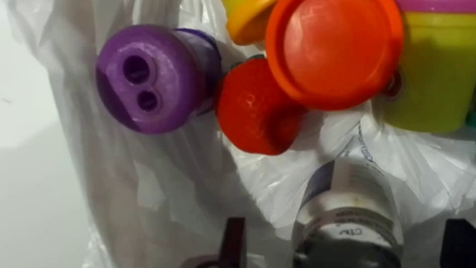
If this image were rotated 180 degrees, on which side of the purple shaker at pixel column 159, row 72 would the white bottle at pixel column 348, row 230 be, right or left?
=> left
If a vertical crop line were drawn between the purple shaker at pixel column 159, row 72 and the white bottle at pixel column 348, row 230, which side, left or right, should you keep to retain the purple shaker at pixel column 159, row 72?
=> left
